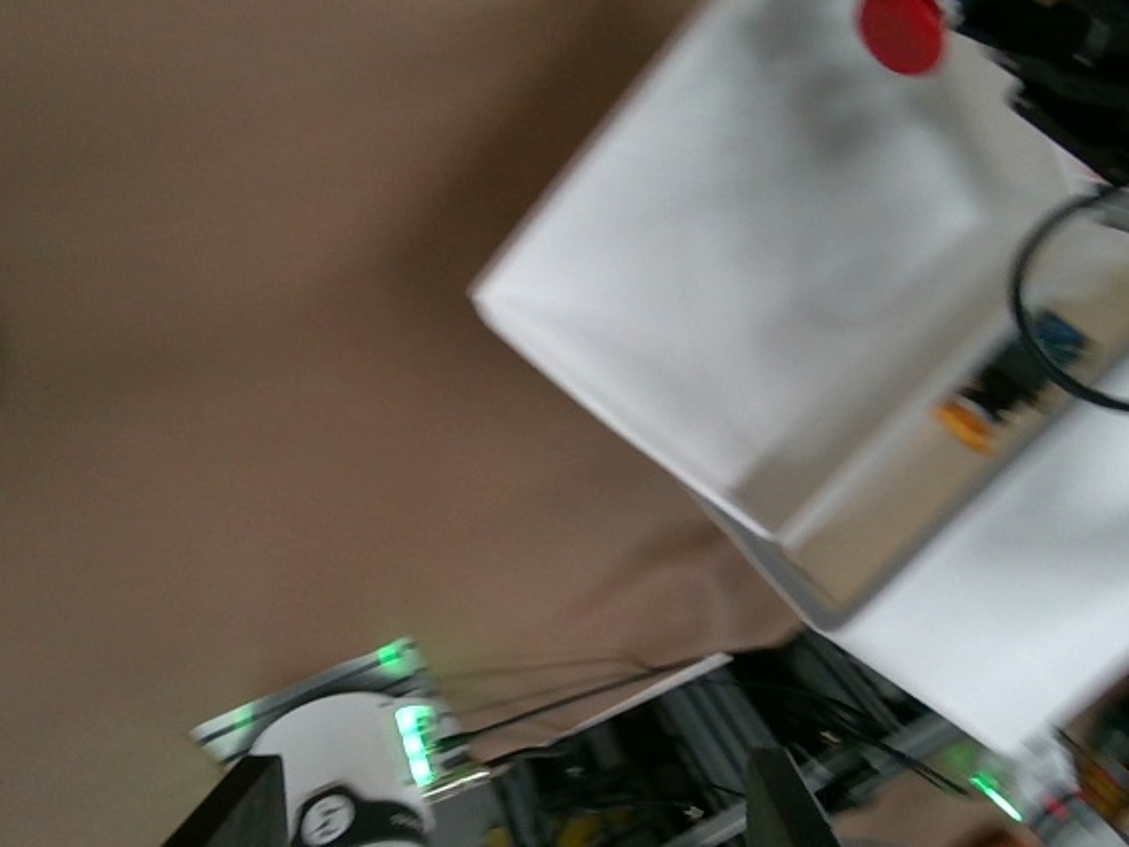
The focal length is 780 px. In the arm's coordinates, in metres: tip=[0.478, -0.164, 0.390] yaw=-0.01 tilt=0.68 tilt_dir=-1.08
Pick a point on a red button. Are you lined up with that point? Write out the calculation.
Red button: pixel (902, 21)
Spot straight below the gripper: (302, 195)
Error right in the image: about 0.256 m
Error up in the image: about 0.092 m
Image right, in the arm's axes = (cos(yaw), sin(yaw)) = (cos(-0.01), sin(-0.01)) = (1.000, -0.010)
Image up, in the arm's axes = (-sin(yaw), cos(yaw)) = (0.010, 1.000)
Move = error right * image right + error up * image up = 0.256 * (1.000, -0.010) + 0.092 * (0.010, 1.000) = (0.257, 0.089) m
Goal = tip + move = (0.478, -0.164) + (0.257, 0.089) = (0.735, -0.075) m
Length of the move = sqrt(0.257^2 + 0.089^2) = 0.272 m
Lined up (within 0.02 m)? 0.272 >= 0.02, so no
